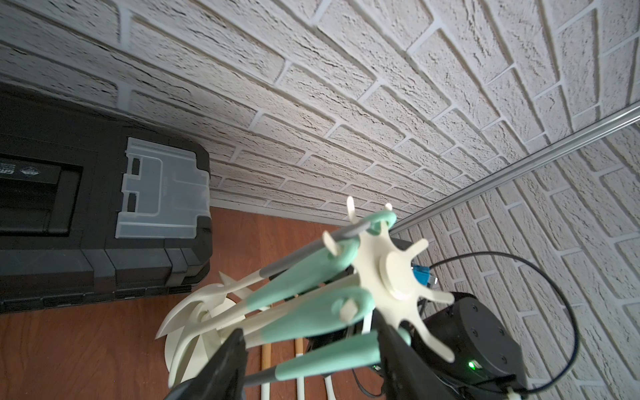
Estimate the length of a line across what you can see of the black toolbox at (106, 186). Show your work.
Actual size: about 22.8 cm
Edges: (106, 113), (106, 301)
Size in pixels = 301 - 113 = 188 px
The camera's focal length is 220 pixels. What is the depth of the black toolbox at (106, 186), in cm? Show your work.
Depth = focal length * actual size / size in pixels = 220 * 22.8 / 188 = 26.7 cm
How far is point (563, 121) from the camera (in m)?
0.51
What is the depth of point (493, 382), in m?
0.21
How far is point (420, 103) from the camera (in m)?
0.40
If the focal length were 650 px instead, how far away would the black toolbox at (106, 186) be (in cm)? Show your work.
Depth = focal length * actual size / size in pixels = 650 * 22.8 / 188 = 78.8 cm
